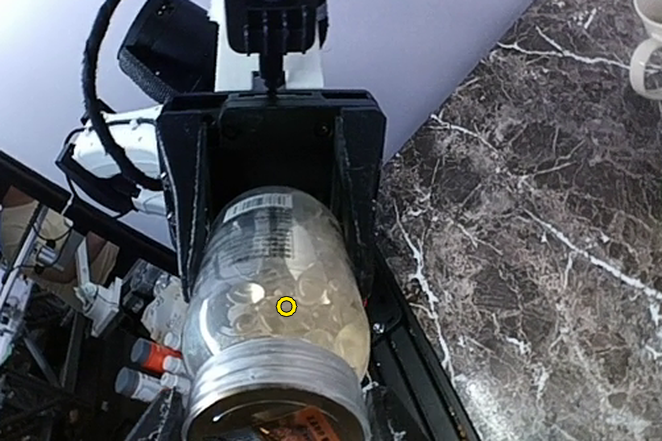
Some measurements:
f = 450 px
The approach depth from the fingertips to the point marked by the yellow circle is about 23 millimeters.
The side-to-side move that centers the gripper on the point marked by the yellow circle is 3 millimeters right.
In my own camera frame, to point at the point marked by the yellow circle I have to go up.
